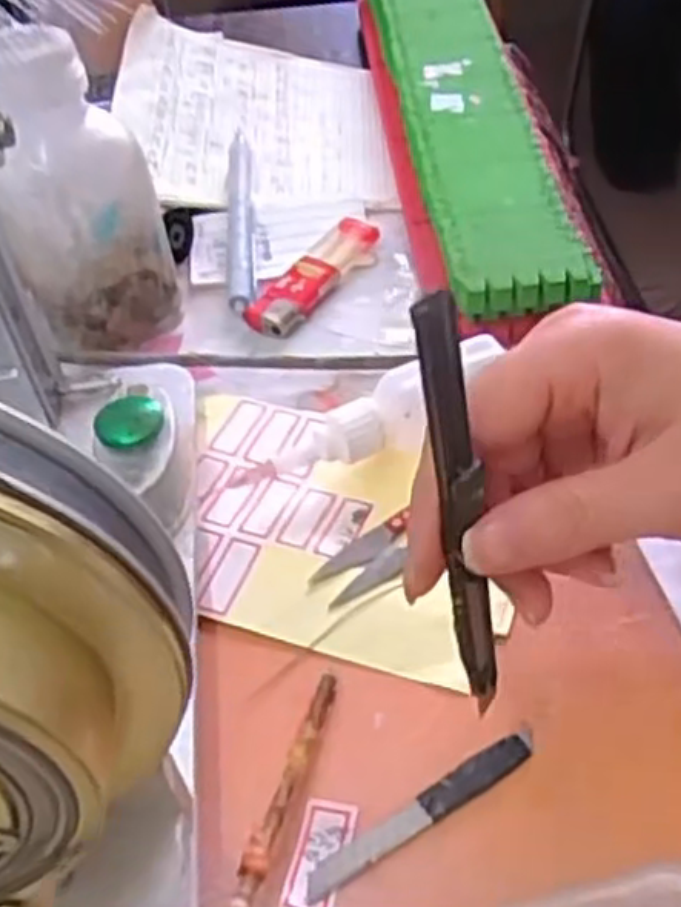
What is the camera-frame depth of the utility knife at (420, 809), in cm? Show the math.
Edge pixels: (305, 894), (531, 739)
True span across the line of sight ≈ 8.3 cm
Span in pixels = √((531 − 305)² + (894 − 739)²) = 274 px
Focal length ≈ 1010 px
Distance = focal length × true span ÷ span in pixels = 1010 × 8.3 ÷ 274 = 30.6 cm
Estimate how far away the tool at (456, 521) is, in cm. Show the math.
Edge pixels: (432, 291), (488, 705)
True span across the line of sight ≈ 10.9 cm
Span in pixels = √((488 − 432)² + (705 − 291)²) = 418 px
Distance = focal length × true span ÷ span in pixels = 1010 × 10.9 ÷ 418 = 26.3 cm
